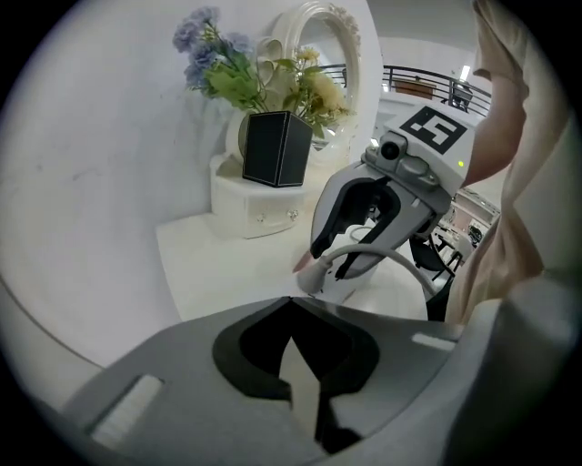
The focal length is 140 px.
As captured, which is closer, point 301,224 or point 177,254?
point 177,254

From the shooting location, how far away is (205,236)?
234 millimetres

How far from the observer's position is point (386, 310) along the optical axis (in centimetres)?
15.9

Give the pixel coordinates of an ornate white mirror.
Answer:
[317,55]

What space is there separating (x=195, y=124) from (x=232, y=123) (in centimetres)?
7.6

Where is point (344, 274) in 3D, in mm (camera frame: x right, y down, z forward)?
(40, 33, 100)

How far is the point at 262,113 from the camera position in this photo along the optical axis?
0.182m

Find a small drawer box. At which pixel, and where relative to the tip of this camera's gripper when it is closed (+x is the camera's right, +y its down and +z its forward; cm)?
(260, 205), offset (-6.0, -9.6, 10.8)

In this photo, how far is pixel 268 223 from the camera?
253mm

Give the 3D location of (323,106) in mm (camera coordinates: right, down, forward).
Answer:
(68, -277, 237)

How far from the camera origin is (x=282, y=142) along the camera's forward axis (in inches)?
7.37

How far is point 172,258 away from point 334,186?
0.251m

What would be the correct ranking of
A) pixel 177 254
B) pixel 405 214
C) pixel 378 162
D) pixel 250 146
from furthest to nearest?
pixel 250 146 > pixel 177 254 > pixel 378 162 > pixel 405 214

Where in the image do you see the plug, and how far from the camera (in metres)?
(313, 277), 0.126 metres

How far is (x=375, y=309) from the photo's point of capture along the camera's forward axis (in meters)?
0.158

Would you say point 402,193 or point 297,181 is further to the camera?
point 297,181

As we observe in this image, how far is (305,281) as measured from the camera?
0.456 ft

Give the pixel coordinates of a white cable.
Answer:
(414, 268)

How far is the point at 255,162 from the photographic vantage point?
223 millimetres

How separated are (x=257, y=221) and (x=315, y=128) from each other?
10.65 inches

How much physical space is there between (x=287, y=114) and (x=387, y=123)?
0.446 ft
